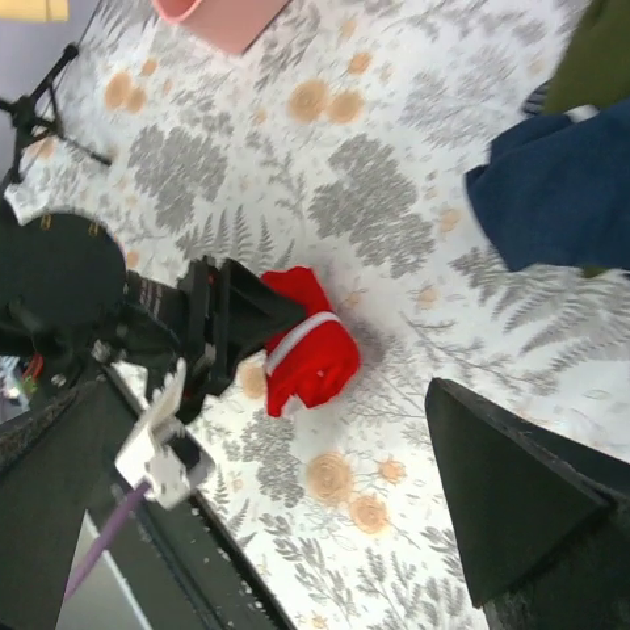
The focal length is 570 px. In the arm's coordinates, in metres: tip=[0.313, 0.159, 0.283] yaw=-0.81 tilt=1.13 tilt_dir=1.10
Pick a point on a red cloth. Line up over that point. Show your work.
Red cloth: at (311, 361)
Where the gripper would land: (522, 396)
Offset right in the picture ≈ -0.125 m
Offset up in the picture ≈ 0.027 m
Picture right, in the arm's axes = (cos(yaw), sin(yaw)) = (cos(-0.81), sin(-0.81)) = (0.689, -0.724)
Picture up, in the arm's axes = (-sin(yaw), cos(yaw)) = (0.724, 0.689)
Move = offset right · picture right + offset up · picture up = -0.125 · (0.689, -0.724) + 0.027 · (0.724, 0.689) = (-0.067, 0.109) m
New position = tip + move = (0.313, 0.159) + (-0.067, 0.109) = (0.246, 0.268) m
Length of the move = √((-0.067)² + 0.109²) = 0.128 m
Already lined up (within 0.02 m)? 0.128 ≥ 0.02, so no
